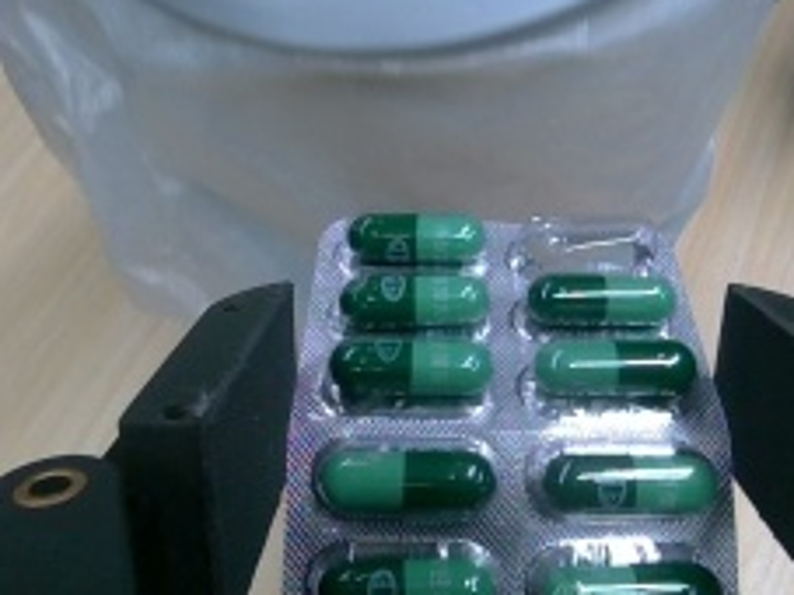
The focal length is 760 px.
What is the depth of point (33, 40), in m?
0.20
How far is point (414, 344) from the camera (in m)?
0.09
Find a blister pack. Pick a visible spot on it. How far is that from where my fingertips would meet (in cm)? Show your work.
Where the fingertips would meet: at (505, 337), depth: about 11.4 cm
Blister pack: at (505, 460), depth: about 9.0 cm
Ahead = object depth - fingertip depth = 9.0 - 11.4 = -2.4 cm
Right of the fingertips: about -0.2 cm
Down from the fingertips: about 1.3 cm
Distance = sqrt(ahead^2 + right^2 + down^2) = sqrt((-2.4)^2 + (-0.2)^2 + 1.3^2) = 2.7 cm
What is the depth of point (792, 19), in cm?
47.1
